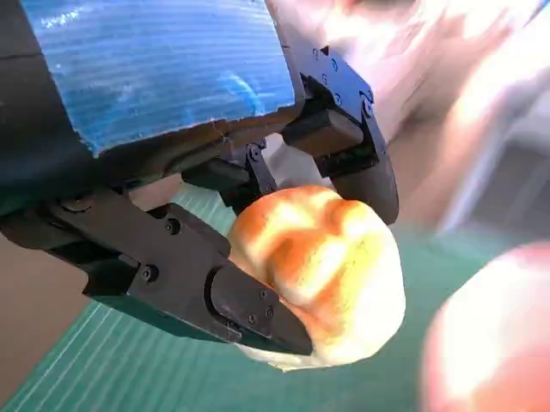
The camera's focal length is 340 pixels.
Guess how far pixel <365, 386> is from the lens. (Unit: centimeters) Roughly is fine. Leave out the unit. 22
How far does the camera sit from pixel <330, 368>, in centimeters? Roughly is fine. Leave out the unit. 23
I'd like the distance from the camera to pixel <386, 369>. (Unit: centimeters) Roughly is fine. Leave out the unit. 23
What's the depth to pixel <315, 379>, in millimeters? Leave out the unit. 222
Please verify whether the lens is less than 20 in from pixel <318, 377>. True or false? True
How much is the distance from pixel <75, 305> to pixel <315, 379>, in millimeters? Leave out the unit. 182
